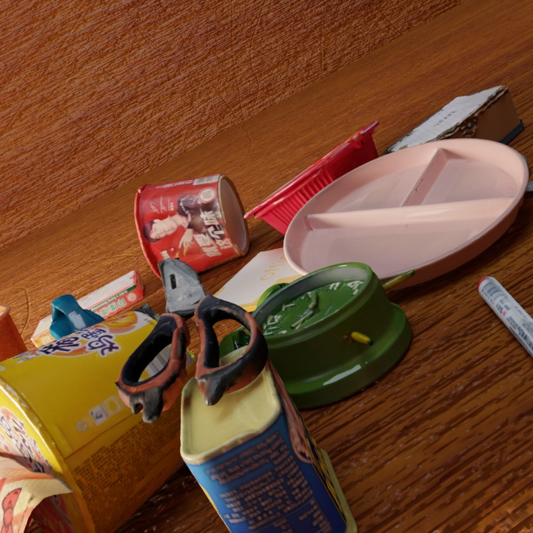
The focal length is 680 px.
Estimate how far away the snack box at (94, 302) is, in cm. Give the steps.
Opposite edges: (31, 342), (141, 282)
Real size ≈ 17.4 cm
Size in the image = √((141 − 31)² + (342 − 282)²) = 125 px
Distance = focal length × real size / size in the image = 680 × 17.4 / 125 = 94.7 cm
